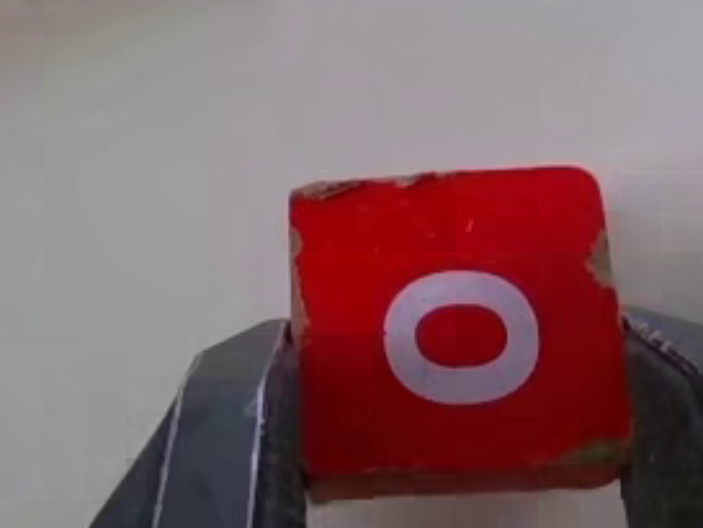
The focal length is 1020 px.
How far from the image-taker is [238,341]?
0.312 feet

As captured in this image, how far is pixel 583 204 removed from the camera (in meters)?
0.100

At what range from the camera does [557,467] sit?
0.088 meters

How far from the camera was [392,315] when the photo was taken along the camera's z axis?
0.316 feet

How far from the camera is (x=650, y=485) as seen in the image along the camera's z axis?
8.4 centimetres

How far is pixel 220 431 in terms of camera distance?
7.6 cm

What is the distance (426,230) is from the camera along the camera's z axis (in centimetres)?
10.0

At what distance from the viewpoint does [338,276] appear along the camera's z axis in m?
0.099

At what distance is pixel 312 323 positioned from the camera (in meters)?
0.097
